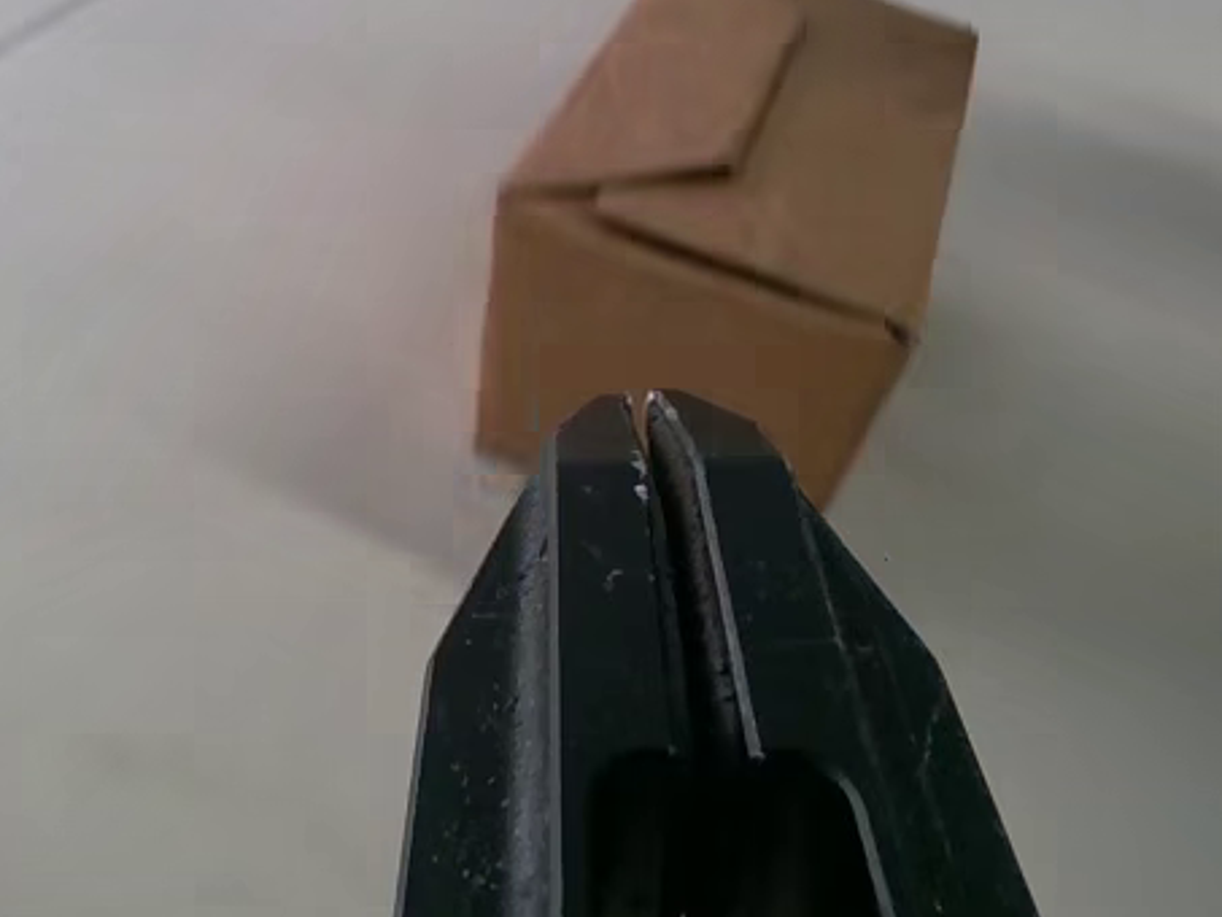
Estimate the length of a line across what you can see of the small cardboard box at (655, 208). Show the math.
True size ≈ 6.9 cm
Opposite edges: (505, 179), (931, 264)
Apparent size = sqrt((931 - 505)^2 + (264 - 179)^2) = 434 px
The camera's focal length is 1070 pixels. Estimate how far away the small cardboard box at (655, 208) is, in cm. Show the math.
Depth = focal length * true size / apparent size = 1070 * 6.9 / 434 = 17.0 cm
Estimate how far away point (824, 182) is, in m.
0.180
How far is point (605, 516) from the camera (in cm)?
7.0
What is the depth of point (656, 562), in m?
0.068
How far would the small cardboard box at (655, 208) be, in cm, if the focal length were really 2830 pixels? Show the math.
Depth = focal length * true size / apparent size = 2830 * 6.9 / 434 = 45.0 cm
